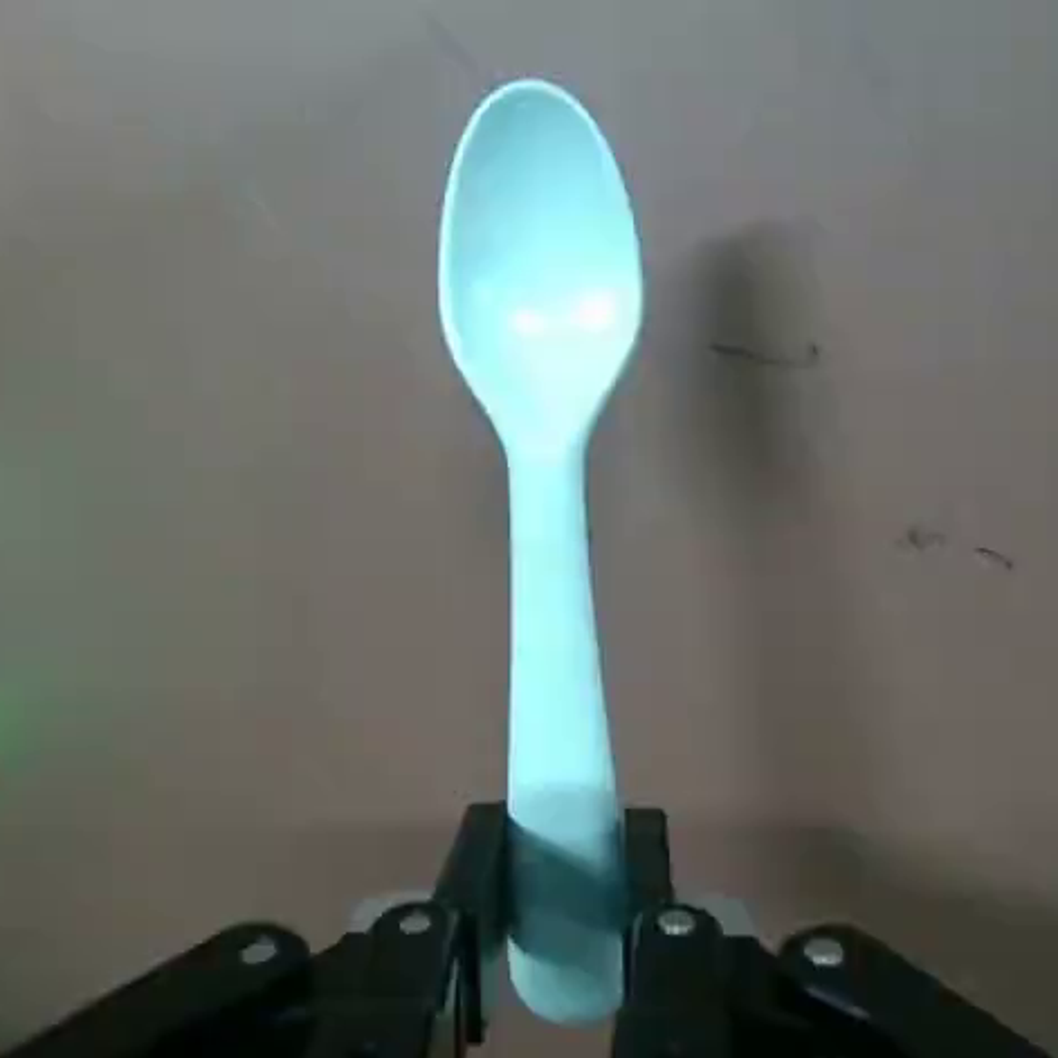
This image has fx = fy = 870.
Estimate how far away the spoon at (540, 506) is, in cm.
13.1
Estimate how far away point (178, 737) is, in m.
0.289
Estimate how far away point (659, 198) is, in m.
0.168
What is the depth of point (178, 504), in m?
0.251
